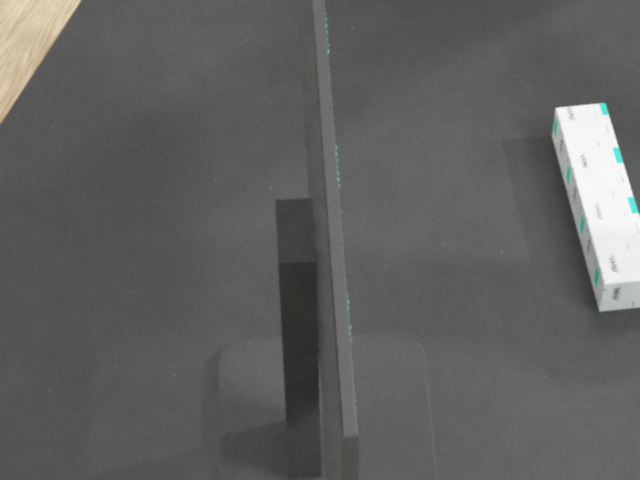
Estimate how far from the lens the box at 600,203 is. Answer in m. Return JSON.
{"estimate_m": 1.54}
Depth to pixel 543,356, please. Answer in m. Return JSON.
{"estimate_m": 1.48}
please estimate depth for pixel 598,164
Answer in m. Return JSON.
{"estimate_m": 1.56}
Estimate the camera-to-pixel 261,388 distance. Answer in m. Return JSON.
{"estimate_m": 1.46}
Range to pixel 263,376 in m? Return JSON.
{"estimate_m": 1.46}
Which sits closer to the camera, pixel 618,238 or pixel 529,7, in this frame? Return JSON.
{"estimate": "pixel 618,238"}
